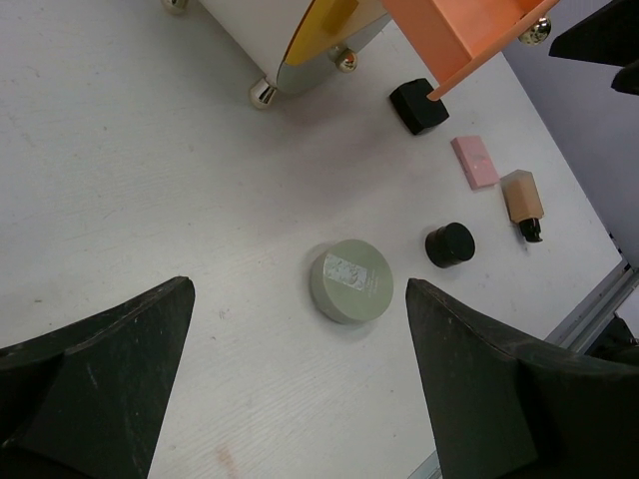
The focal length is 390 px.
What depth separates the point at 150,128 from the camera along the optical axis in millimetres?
340

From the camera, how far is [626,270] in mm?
663

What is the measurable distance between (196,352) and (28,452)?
0.24 metres

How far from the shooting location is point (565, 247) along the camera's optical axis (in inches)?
22.80

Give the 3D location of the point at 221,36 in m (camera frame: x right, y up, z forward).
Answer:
(-0.095, 0.216, 0.406)

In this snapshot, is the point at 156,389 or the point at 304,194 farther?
the point at 304,194

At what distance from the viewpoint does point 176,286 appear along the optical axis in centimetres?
13.4

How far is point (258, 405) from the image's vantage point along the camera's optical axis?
308 millimetres

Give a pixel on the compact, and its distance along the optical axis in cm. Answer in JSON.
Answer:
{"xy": [349, 280], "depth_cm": 35.0}

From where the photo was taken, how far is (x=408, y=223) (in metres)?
0.45

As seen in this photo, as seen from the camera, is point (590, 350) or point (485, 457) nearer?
point (485, 457)

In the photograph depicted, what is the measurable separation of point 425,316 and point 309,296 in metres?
0.24

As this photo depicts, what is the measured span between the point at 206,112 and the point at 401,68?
29.9cm

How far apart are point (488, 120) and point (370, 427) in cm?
48.0

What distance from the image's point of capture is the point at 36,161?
0.29 m

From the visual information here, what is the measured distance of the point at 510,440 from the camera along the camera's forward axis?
2.82 inches

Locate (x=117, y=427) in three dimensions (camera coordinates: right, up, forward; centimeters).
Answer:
(-4.8, -4.5, 9.5)

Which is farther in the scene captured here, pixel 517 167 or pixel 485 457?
pixel 517 167
